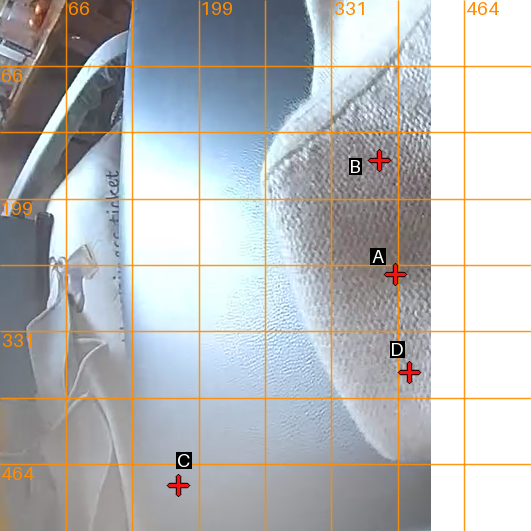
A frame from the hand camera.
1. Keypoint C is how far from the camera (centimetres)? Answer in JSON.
{"answer_cm": 30.9}
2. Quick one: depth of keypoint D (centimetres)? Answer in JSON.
{"answer_cm": 12.1}
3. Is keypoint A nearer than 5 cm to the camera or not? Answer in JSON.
{"answer": false}
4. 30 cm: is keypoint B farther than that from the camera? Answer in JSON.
{"answer": false}
